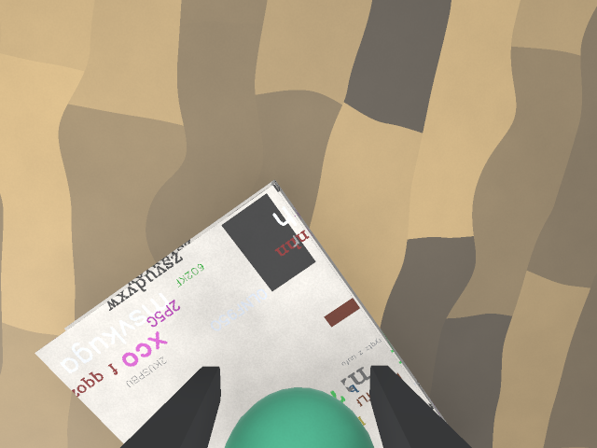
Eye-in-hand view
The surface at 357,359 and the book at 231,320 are 6.5 centimetres apart.
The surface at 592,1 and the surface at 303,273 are 19.2 centimetres apart.
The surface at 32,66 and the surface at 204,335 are 14.8 centimetres apart.
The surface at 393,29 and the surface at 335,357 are 16.1 centimetres apart.
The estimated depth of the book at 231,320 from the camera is 16.9 centimetres.
